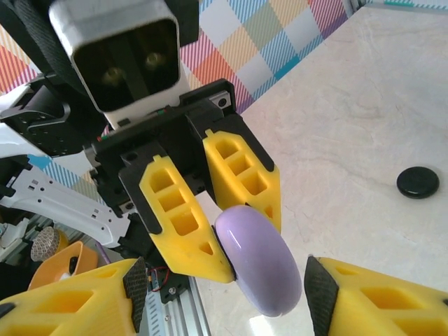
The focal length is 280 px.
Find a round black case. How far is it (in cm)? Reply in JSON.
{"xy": [418, 182], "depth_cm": 37.9}
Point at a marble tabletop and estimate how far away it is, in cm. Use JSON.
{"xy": [363, 105], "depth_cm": 53.2}
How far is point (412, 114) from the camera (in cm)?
46.0
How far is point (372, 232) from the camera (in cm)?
39.6
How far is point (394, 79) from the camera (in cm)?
52.2
